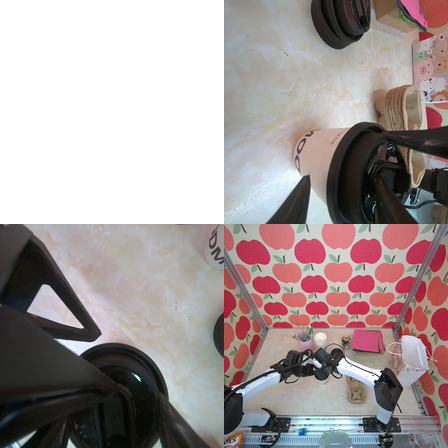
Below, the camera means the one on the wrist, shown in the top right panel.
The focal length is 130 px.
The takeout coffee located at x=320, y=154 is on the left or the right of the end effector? left
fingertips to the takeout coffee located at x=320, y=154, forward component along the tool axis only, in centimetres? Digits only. 2.9
